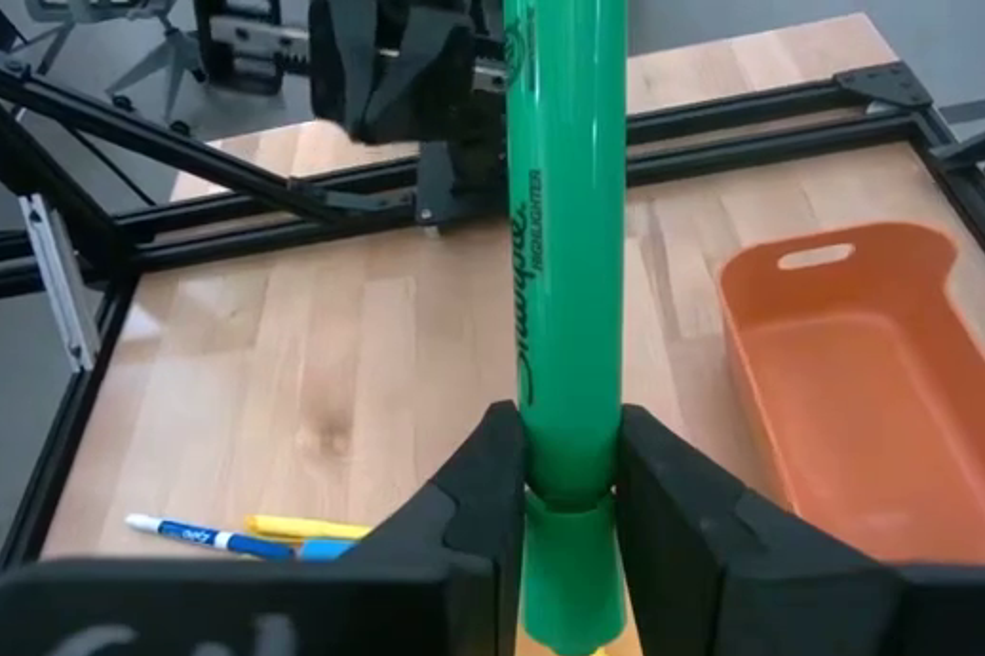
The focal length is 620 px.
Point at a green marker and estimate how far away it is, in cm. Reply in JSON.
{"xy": [565, 35], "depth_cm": 8.6}
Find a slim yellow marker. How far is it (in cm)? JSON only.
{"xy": [270, 525], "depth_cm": 40.9}
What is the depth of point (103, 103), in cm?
44.9
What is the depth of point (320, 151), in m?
0.618
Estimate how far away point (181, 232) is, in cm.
59.7
